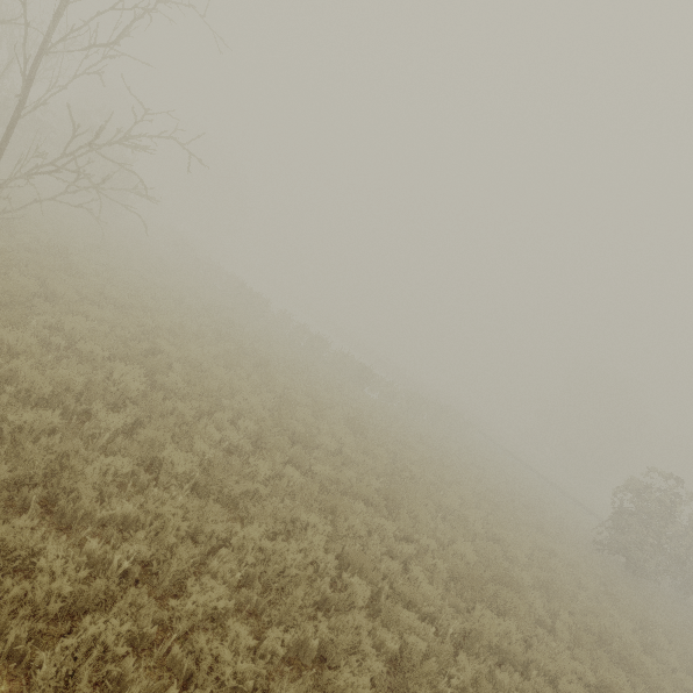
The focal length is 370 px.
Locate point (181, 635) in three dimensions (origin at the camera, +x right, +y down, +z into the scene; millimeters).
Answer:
(-1872, 3296, 4342)

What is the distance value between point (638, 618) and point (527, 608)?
7.60 meters

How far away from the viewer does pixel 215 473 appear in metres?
6.63

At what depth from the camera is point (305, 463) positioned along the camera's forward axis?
9.35 meters

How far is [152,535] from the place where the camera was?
15.6 feet

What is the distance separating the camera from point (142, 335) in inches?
429

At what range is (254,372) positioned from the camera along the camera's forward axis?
14.0 meters

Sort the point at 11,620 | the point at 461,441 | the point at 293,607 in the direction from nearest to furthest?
the point at 11,620
the point at 293,607
the point at 461,441

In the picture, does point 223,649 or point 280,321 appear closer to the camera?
point 223,649

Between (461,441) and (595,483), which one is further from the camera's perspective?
(595,483)

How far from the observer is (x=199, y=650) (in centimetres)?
383

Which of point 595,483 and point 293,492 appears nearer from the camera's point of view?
point 293,492

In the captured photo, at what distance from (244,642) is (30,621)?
2.05 m

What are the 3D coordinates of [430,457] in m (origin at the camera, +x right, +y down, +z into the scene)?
(4.31, 5.65, 18.94)

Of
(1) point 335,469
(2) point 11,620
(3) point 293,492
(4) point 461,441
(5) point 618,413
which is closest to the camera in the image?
(2) point 11,620

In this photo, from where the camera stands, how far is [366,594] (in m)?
5.96

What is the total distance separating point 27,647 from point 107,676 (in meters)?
0.75

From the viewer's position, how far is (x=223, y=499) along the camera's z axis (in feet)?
21.8

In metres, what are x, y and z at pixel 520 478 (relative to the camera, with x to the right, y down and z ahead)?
(13.00, 9.85, 27.65)
